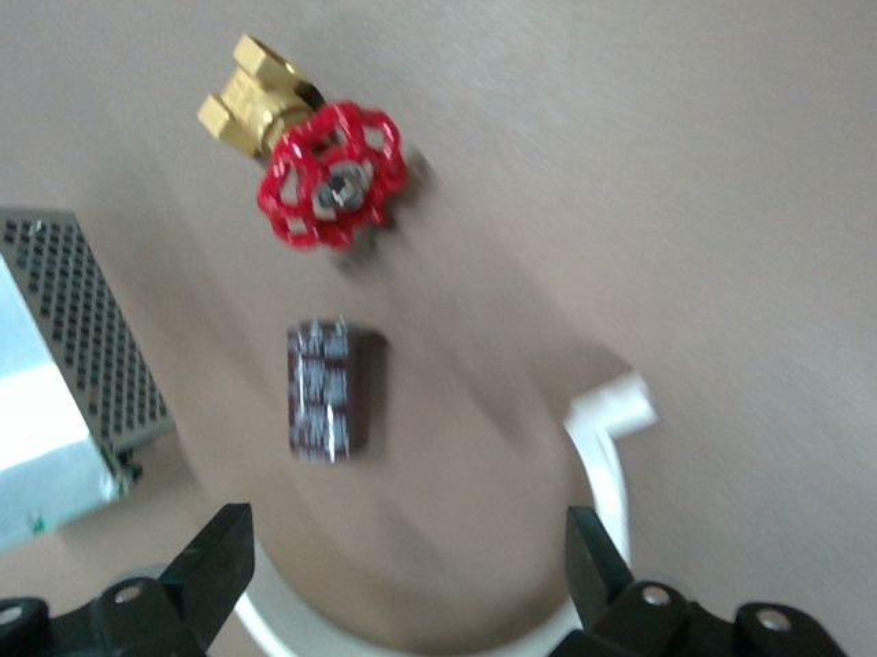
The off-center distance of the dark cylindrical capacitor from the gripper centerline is 2.9 cm left.
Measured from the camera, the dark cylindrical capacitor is 18.3 cm away.
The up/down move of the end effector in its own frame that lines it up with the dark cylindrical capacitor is 4.2 cm up.
